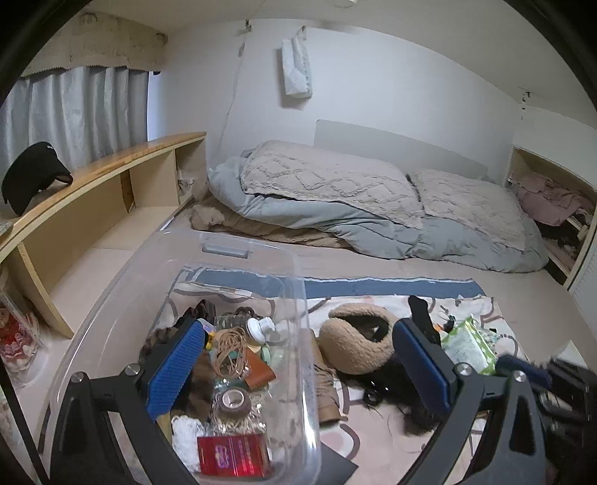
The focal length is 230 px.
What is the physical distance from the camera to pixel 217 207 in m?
0.738

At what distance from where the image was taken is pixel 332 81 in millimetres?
857

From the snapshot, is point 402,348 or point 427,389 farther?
point 402,348

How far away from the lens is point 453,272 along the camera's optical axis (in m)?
0.713

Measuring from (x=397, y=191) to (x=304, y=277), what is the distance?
1.558ft

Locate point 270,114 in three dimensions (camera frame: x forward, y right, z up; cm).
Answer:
(96.1, -12.7, 68.7)

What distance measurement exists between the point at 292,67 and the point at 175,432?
3.895ft

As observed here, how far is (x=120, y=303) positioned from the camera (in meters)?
0.245

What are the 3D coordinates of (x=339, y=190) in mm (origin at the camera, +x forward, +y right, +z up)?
(761, 148, 226)

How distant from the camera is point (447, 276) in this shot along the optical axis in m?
0.693

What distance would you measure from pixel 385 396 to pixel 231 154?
118.1cm

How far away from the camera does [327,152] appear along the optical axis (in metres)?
0.923

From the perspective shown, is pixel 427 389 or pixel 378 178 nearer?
pixel 427 389

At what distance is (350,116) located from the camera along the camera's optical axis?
3.149 feet

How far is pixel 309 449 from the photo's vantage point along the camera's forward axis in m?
0.141

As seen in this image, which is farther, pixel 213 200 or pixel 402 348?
pixel 213 200

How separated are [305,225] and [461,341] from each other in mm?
571

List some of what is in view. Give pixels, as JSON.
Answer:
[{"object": "shelf", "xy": [93, 179]}]
